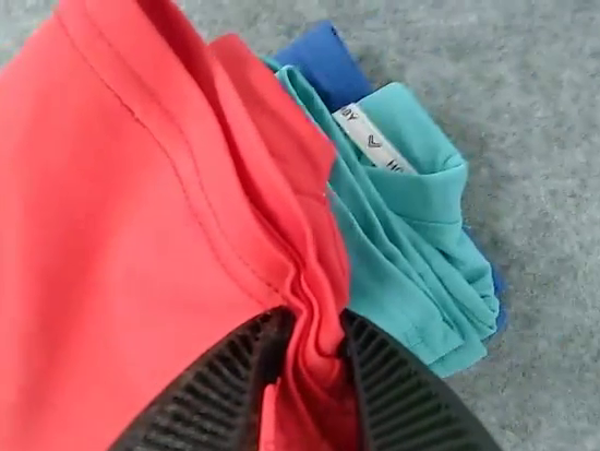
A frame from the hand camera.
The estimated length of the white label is 0.03 m.
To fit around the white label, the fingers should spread 0.01 m.
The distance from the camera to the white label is 0.20 m.
